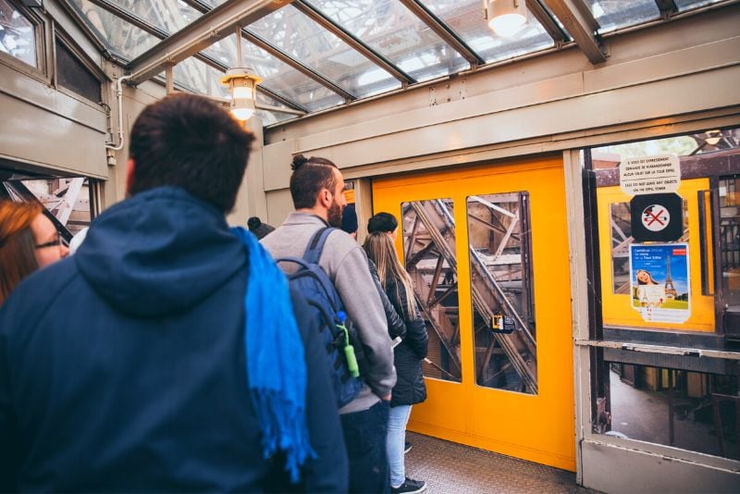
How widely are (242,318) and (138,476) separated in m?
0.34

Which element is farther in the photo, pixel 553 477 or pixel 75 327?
pixel 553 477

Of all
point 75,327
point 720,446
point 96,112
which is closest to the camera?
point 75,327

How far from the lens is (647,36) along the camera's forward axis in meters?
3.12

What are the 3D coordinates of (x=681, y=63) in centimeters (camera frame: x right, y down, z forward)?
(194, -115, 292)

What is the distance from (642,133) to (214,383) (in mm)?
3192

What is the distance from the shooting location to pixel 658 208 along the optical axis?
3.13 metres

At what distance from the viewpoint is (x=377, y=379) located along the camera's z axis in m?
1.90

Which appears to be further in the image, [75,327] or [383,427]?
[383,427]

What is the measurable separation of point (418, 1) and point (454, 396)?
323cm

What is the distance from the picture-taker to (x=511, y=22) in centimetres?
253

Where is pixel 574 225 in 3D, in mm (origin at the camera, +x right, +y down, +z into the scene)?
(1495, -159, 3416)

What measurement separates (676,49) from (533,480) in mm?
3145

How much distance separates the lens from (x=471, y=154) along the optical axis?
152 inches

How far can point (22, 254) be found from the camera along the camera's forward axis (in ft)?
4.81

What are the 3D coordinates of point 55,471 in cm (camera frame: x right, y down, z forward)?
(-58, 41, 86)

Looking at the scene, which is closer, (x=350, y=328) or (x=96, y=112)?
(x=350, y=328)

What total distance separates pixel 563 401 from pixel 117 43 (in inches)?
190

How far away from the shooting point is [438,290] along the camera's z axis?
172 inches

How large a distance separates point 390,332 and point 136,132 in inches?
84.6

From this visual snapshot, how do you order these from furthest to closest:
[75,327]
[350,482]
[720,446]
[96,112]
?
[96,112] > [720,446] > [350,482] > [75,327]

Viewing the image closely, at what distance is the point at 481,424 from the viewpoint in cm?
405

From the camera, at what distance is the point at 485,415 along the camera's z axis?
4.04 metres
